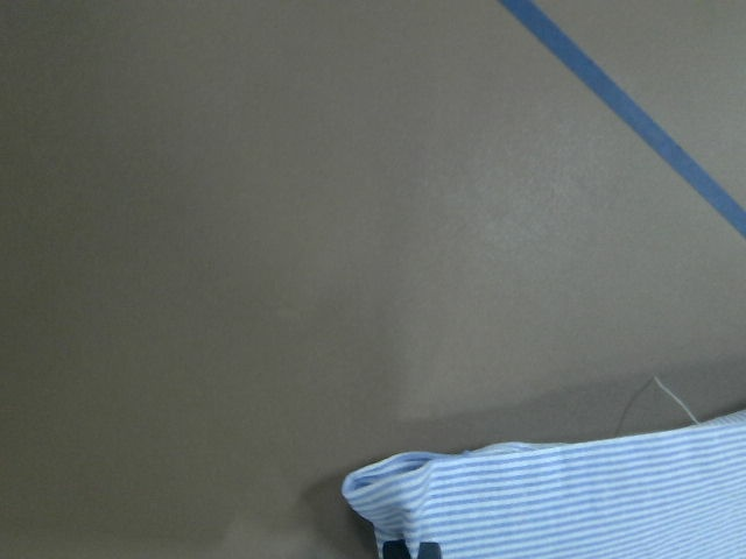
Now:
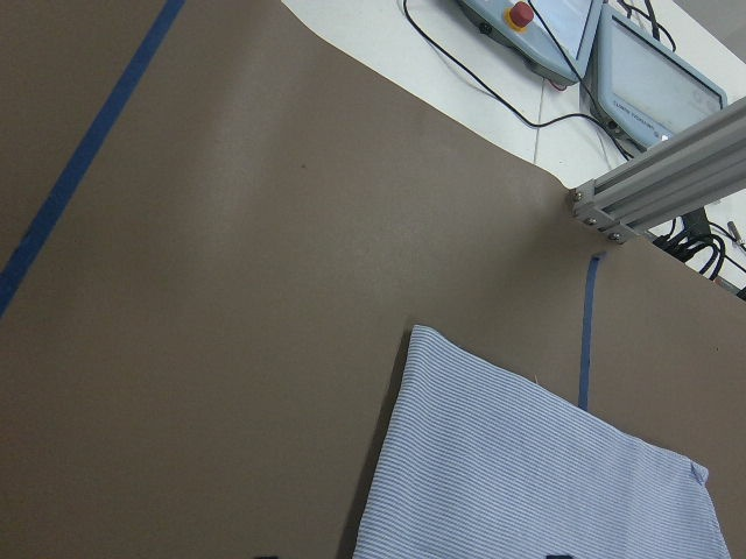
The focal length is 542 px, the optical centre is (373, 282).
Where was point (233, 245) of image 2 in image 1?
out of view
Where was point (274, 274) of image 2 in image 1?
out of view
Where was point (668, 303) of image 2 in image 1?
out of view
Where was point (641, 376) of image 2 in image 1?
out of view
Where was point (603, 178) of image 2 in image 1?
out of view
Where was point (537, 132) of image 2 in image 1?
out of view
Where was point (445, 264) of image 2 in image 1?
out of view
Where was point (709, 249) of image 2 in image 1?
out of view
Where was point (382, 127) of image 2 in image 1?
out of view
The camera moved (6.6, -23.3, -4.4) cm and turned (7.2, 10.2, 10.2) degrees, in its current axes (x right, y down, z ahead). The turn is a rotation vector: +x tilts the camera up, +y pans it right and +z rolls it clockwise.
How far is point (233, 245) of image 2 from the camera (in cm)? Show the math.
Match in image 1: out of view, so can't triangulate
Depth by eye ≈ 33.6 cm
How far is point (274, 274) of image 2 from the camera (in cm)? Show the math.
Match in image 1: out of view, so can't triangulate
Depth by eye ≈ 34.3 cm
